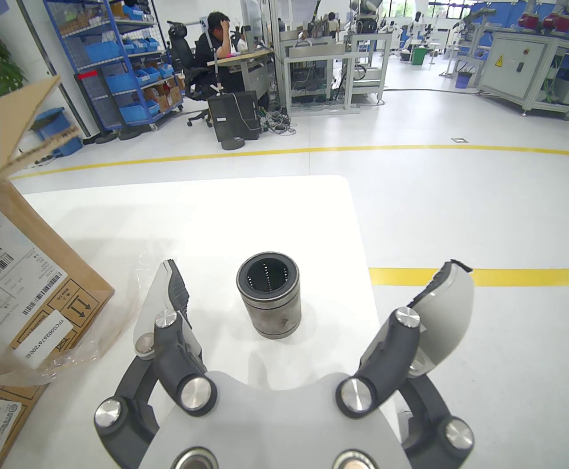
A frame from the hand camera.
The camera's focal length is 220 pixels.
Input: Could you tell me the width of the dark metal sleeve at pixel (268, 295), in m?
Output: Approx. 0.046 m
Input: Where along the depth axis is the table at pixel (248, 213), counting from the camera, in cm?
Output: Approx. 35.9 cm
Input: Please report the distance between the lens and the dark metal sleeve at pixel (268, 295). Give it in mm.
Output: Approx. 165 mm
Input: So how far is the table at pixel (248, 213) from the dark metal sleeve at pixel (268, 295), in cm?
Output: Approx. 21.3 cm
